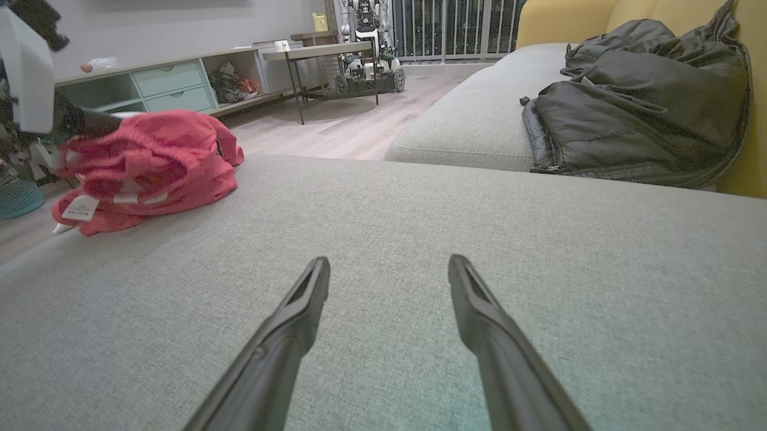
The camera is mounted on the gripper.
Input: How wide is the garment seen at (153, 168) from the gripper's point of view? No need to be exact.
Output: Somewhere near 101 mm.
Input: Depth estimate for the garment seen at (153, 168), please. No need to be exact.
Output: About 285 mm.
